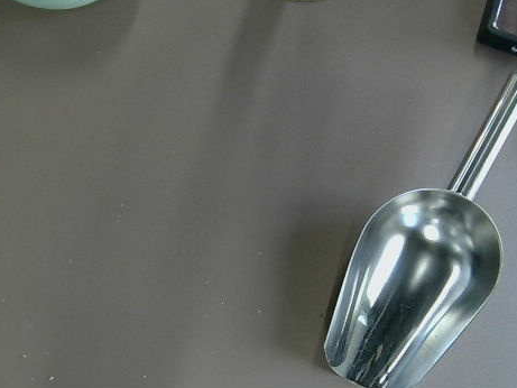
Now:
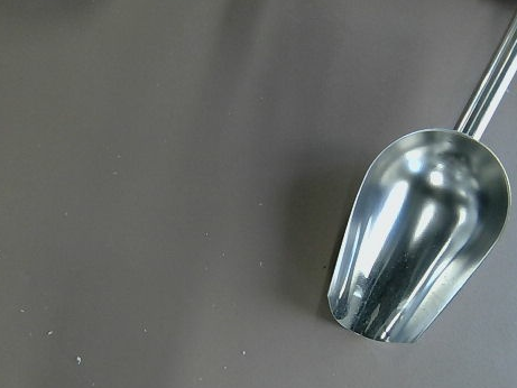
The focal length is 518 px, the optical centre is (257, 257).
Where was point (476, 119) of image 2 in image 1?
[469, 179]
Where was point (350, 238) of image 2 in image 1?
[347, 288]
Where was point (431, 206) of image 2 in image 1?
[426, 259]
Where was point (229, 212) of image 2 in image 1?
[229, 261]
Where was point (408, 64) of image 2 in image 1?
[405, 118]
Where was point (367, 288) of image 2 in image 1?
[363, 337]
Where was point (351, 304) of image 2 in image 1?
[347, 353]
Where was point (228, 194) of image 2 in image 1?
[228, 243]
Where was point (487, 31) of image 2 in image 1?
[482, 88]
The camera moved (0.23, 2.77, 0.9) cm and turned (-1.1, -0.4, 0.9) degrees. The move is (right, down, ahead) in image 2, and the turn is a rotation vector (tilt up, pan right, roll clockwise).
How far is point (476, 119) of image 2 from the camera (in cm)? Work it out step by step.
In image 1: (469, 179)
Lens distortion: small
Corrected for the turn = (469, 179) rotated by (1.1, 0.4, -0.9) degrees = (473, 165)
Parallax in y = 165 − 119 = 46 px
Pixels from centre = 165 − 257 = -92 px
Depth = (focal length × move down − pixels from centre × move ahead) / parallax = (518 × 2.77 − (-92) × 0.9) / 46 = (1434.86 − (-82.8)) / 46 = 1517.66 / 46 = 33.0 cm
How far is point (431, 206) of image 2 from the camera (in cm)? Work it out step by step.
In image 1: (426, 259)
Lens distortion: small
Corrected for the turn = (426, 259) rotated by (1.1, 0.4, -0.9) degrees = (430, 246)
Parallax in y = 246 − 206 = 40 px
Pixels from centre = 246 − 257 = -11 px
Depth = (focal length × move down − pixels from centre × move ahead) / parallax = (518 × 2.77 − (-11) × 0.9) / 40 = (1434.86 − (-9.9)) / 40 = 1444.76 / 40 = 36.1 cm
